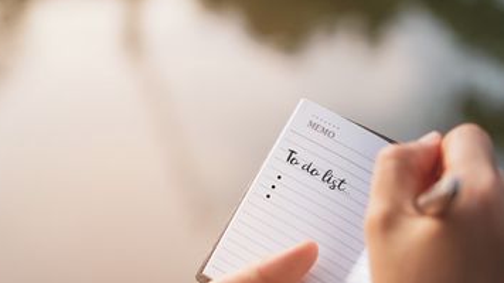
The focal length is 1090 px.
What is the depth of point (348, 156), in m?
0.573
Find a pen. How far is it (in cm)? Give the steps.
Position in the image: (438, 197)
Endpoints: (419, 211), (459, 180)
Apparent size = sqrt((459 - 419)^2 + (211 - 180)^2) = 51 px
True size: about 2.2 cm
Distance = focal length * true size / apparent size = 1090 * 2.2 / 51 = 47.0 cm
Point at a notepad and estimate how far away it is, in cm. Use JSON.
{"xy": [316, 212], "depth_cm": 56.7}
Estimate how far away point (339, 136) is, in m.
0.578
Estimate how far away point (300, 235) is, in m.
0.563
